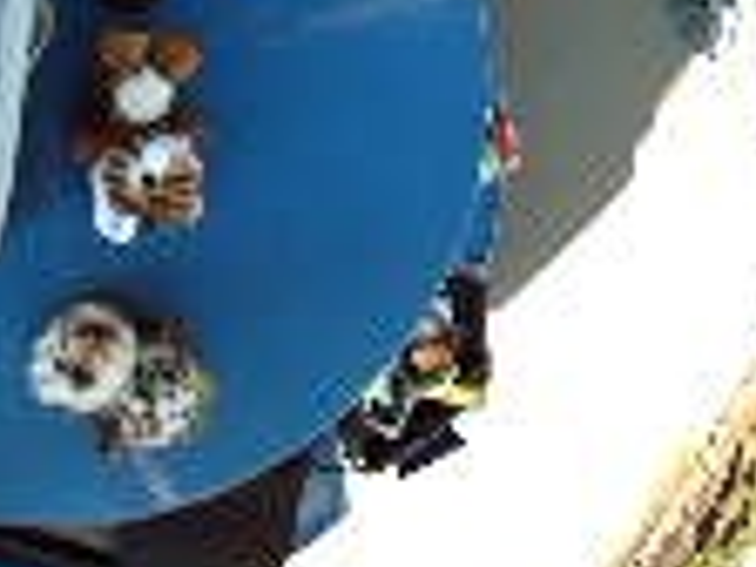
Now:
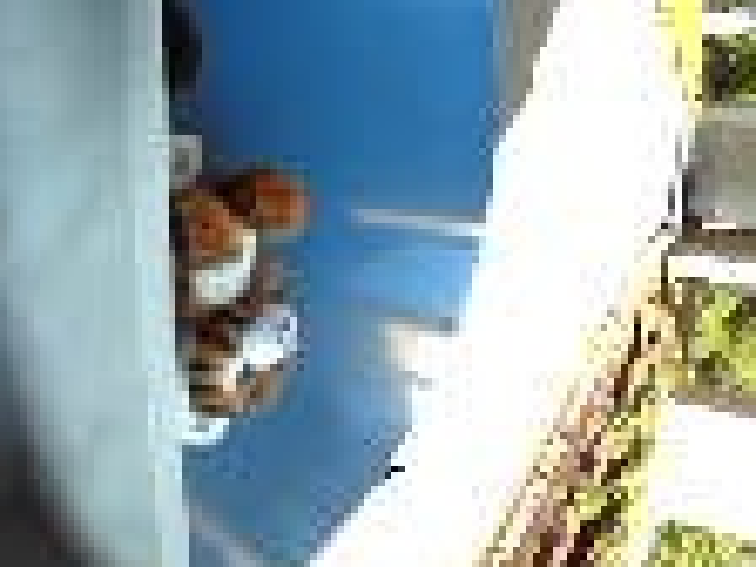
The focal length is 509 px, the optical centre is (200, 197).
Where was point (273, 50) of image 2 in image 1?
[230, 5]
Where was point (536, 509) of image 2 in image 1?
out of view
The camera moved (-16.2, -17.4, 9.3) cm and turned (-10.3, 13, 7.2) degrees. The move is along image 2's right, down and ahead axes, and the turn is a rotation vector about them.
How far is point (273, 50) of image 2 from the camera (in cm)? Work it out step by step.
Match in image 1: (230, 5)
Lens distortion: too large to triangulate
Depth by eye ≈ 36.0 cm
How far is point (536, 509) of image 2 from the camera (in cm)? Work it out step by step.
Match in image 1: out of view, so can't triangulate
Depth by eye ≈ 363.8 cm
